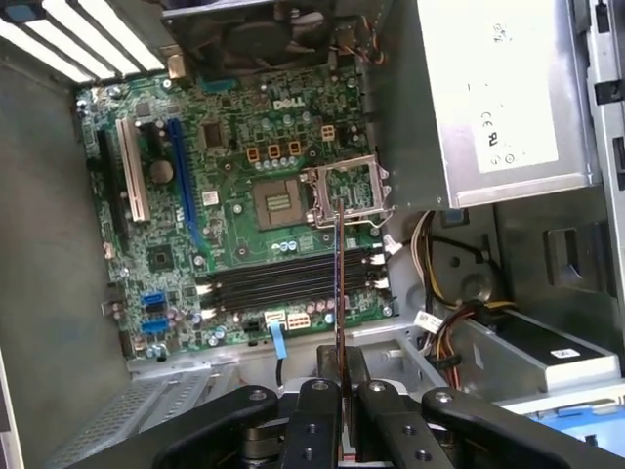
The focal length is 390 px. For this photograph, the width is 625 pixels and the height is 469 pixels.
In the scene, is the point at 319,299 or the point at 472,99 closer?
the point at 472,99

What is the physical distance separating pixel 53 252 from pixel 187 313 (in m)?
0.116

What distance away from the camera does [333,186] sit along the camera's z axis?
13.41 inches

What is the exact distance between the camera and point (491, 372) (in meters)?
0.272

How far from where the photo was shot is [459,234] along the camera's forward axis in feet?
1.167

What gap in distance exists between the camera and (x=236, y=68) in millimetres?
274

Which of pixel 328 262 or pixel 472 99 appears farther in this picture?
pixel 328 262

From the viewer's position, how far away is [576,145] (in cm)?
20.1

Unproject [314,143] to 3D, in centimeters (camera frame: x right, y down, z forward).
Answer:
(0.1, -8.4, 33.8)

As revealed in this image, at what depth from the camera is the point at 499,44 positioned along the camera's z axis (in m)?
0.198

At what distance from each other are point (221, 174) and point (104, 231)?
0.114 metres

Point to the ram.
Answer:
(339,283)

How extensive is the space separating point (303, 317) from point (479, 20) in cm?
24.7

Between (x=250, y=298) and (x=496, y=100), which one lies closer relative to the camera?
(x=496, y=100)

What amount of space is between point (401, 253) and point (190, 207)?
0.192 m

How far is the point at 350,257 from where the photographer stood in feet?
1.107

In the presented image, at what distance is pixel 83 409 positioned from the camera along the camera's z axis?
28.0cm

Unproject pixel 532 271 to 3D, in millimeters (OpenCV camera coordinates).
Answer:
(174, 25, 303)
